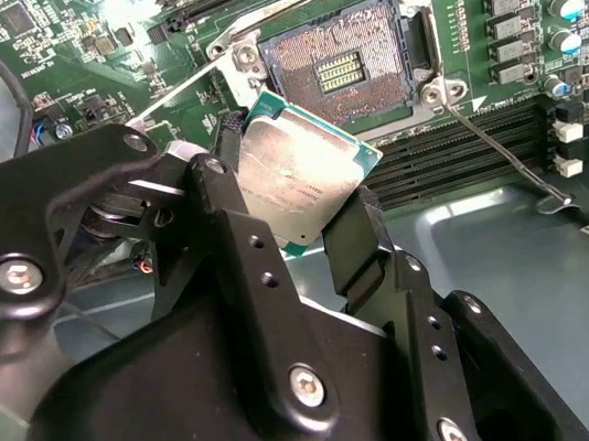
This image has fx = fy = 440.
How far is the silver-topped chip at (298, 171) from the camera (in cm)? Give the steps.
Actual size ≈ 4.5 cm
Endpoints: (243, 126), (341, 207)
Size in the image = √((341 − 243)² + (207 − 126)²) = 127 px
Depth = focal length × actual size ÷ size in the image = 440 × 4.5 ÷ 127 = 15.6 cm
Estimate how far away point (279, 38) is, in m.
0.183
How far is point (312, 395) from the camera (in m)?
0.062
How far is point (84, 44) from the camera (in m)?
0.190
